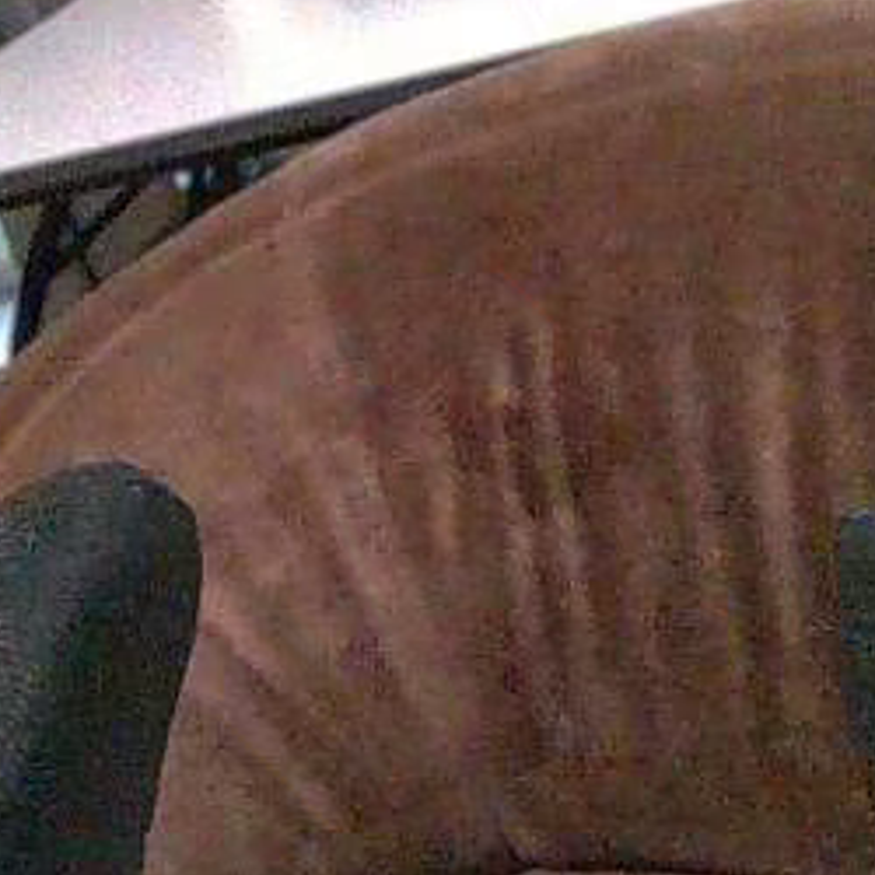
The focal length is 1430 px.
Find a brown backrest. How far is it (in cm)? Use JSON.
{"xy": [519, 390], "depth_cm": 63.6}
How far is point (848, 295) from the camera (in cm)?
56.8
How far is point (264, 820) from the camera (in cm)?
66.7
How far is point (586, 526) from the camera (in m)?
0.63
